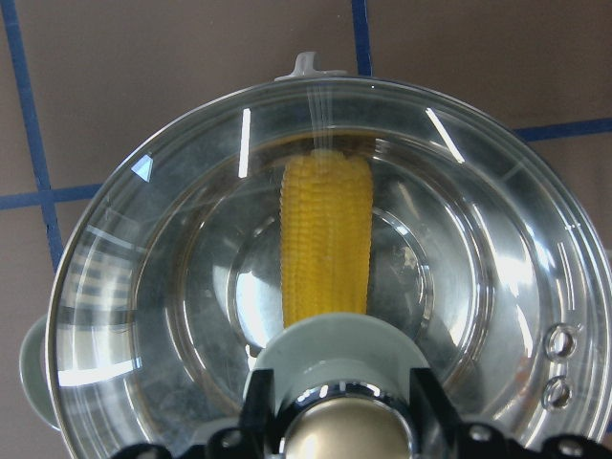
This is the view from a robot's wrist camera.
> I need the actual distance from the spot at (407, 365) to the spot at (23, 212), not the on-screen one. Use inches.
12.0 inches
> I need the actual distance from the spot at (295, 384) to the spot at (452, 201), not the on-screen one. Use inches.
6.2 inches
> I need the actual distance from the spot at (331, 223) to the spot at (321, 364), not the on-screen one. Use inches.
3.7 inches
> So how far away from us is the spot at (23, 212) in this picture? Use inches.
12.8 inches
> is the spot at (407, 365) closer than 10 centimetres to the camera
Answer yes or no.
no
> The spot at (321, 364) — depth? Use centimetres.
15.0 centimetres
